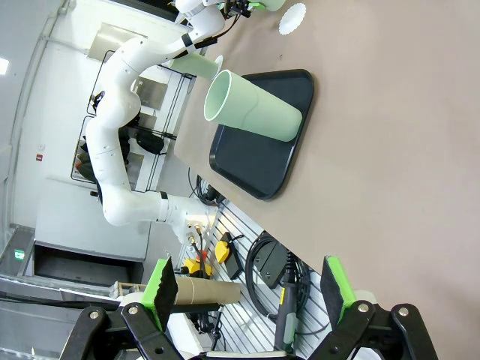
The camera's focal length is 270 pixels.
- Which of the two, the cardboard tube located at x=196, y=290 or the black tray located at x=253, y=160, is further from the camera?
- The cardboard tube is the more distant one.
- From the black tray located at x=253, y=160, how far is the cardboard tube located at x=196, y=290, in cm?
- I'd say 38.2 cm.
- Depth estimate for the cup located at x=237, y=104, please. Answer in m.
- I'd say 0.391 m.
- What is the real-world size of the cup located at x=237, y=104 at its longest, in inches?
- 6.6 in or so.
